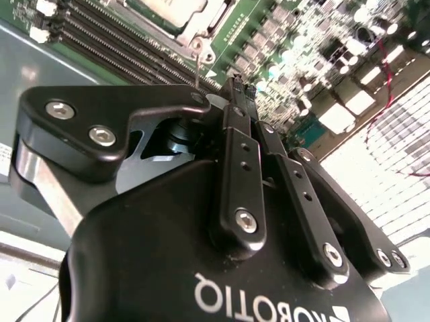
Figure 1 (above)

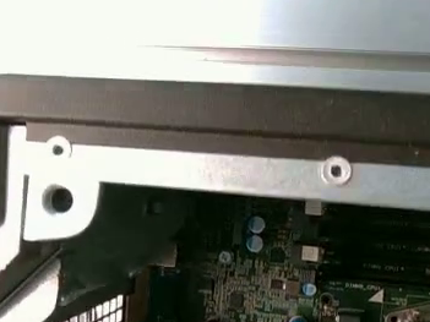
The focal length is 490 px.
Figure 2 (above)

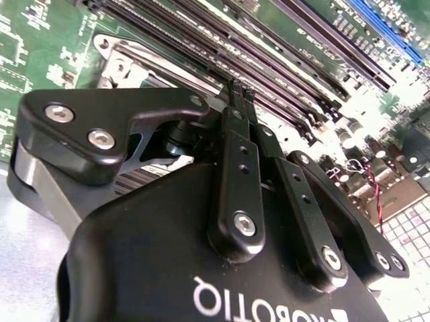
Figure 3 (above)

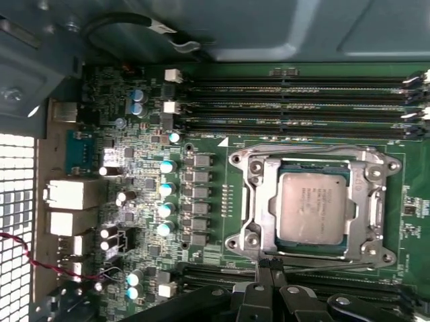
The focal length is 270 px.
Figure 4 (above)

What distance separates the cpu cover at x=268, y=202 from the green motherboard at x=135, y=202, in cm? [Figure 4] Close to 9.0 centimeters.
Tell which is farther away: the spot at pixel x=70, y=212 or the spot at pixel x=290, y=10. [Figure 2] The spot at pixel x=290, y=10 is more distant.
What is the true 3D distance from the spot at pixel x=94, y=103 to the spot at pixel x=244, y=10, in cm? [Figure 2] 17.0 centimeters or so.
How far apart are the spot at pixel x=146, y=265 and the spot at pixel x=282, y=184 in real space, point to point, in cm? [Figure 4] Roughly 10.8 centimeters.
